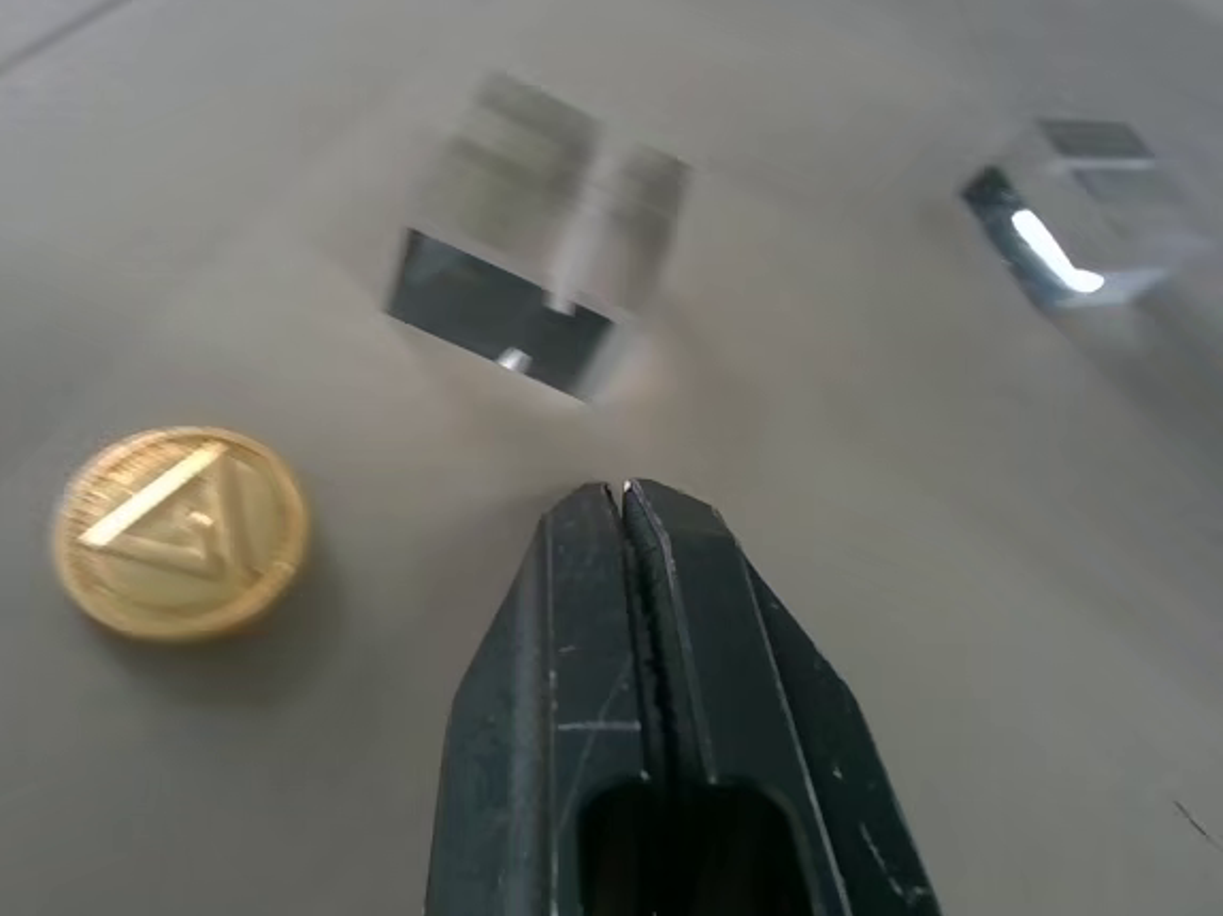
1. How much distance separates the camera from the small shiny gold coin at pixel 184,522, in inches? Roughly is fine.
4
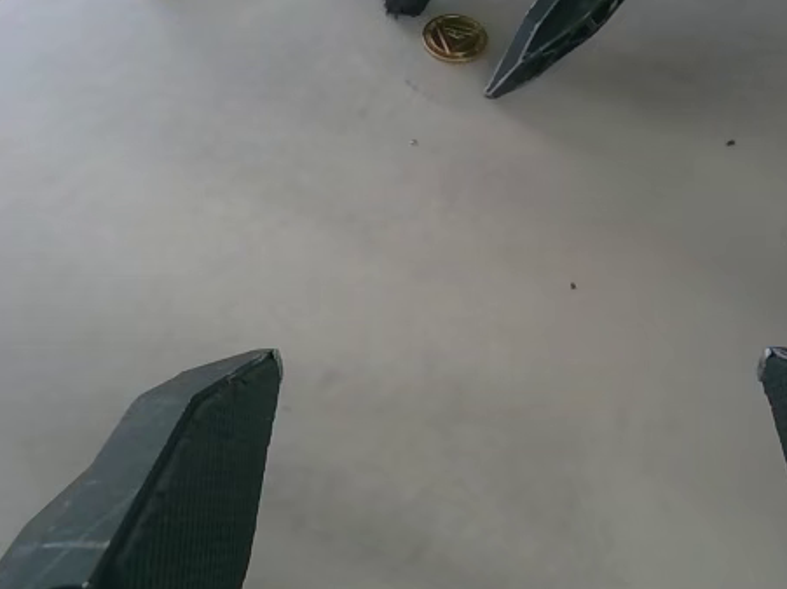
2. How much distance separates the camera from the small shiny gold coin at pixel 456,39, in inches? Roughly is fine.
9
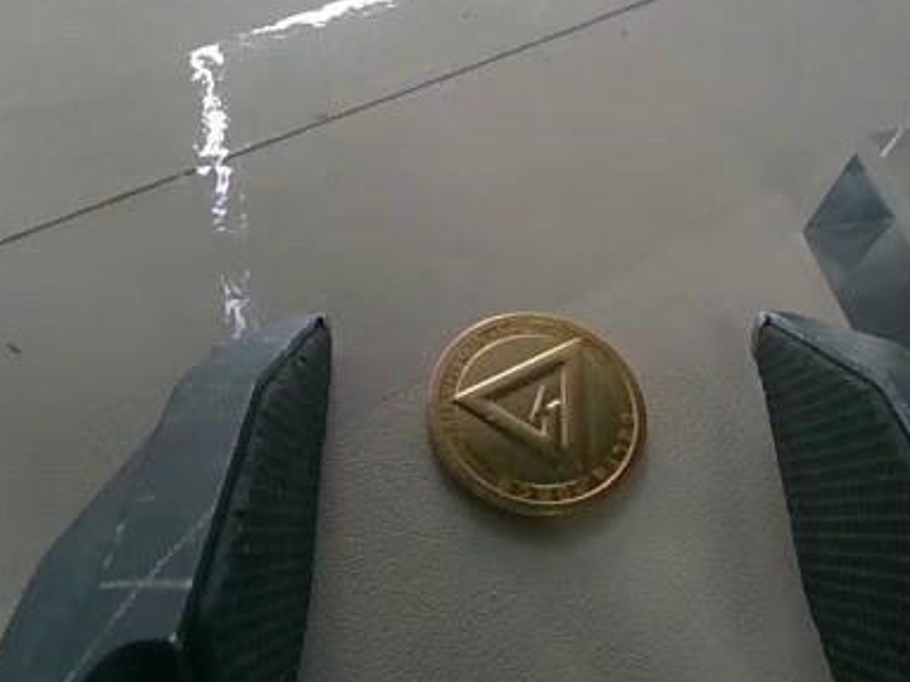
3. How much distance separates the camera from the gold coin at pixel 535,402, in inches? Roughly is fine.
4
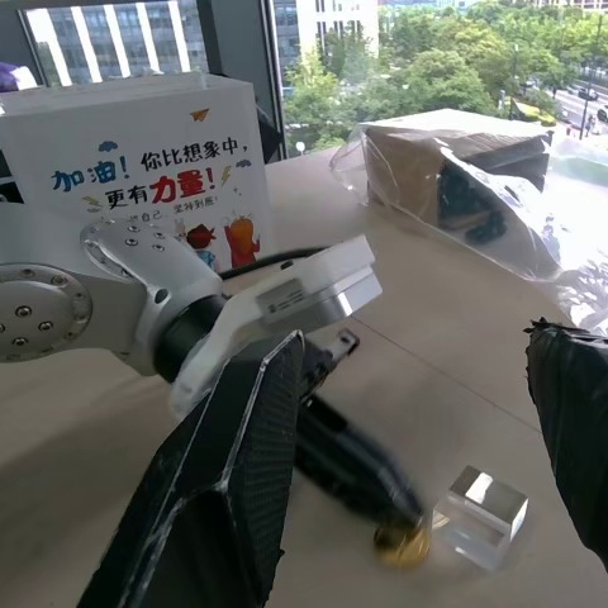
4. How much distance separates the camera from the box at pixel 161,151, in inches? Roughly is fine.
13
